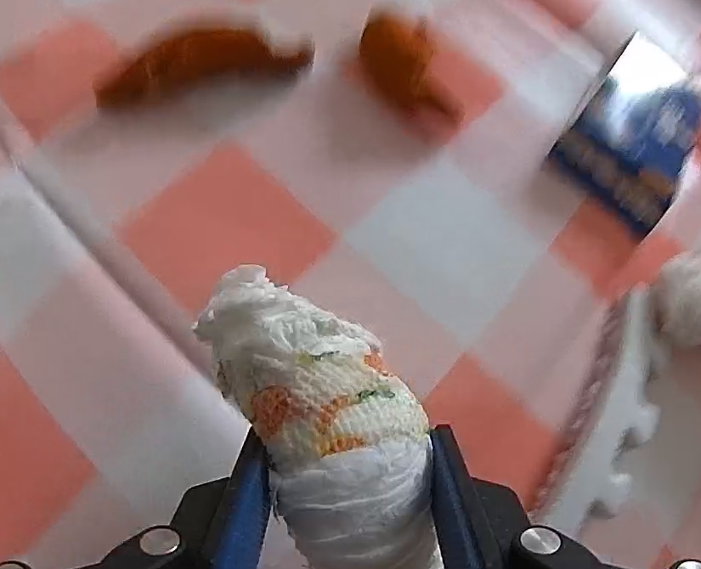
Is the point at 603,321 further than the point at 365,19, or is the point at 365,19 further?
the point at 365,19

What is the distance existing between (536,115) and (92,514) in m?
0.238

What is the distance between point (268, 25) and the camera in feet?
0.710

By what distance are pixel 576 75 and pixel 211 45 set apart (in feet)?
0.584

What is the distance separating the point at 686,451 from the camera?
0.176 meters

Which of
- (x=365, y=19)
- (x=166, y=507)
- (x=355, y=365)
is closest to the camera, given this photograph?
(x=355, y=365)

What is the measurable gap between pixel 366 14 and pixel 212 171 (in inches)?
4.47

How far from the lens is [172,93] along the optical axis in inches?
7.67

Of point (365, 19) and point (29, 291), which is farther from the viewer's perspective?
point (365, 19)

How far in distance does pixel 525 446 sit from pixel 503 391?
0.82 inches

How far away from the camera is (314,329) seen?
11.5 centimetres

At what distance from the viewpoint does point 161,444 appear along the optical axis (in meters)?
0.149

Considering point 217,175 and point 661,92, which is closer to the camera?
point 217,175

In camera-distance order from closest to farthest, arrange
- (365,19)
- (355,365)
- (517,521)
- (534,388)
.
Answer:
(517,521) → (355,365) → (534,388) → (365,19)

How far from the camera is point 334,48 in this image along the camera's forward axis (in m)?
0.217

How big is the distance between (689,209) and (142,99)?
0.841 ft

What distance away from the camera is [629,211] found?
0.674ft

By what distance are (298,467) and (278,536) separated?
0.202 ft

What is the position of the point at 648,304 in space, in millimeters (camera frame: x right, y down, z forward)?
(118, 6, 184)

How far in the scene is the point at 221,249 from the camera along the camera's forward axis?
17.5cm

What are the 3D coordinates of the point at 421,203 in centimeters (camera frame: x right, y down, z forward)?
(2.7, -3.1, 19.5)

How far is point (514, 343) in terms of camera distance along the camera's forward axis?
0.180m

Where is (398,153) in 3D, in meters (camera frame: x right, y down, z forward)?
(0.019, -0.052, 0.201)
